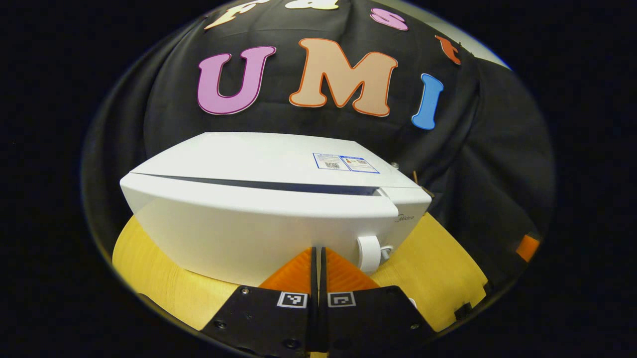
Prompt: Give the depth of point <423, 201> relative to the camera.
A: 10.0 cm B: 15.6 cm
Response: B: 15.6 cm

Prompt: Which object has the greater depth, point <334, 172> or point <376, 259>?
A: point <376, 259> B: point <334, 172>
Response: B: point <334, 172>

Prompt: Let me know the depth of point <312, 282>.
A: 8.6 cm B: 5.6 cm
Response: A: 8.6 cm

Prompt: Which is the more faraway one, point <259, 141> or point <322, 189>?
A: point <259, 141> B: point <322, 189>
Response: A: point <259, 141>

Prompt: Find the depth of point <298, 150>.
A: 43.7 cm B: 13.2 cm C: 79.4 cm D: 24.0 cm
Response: D: 24.0 cm

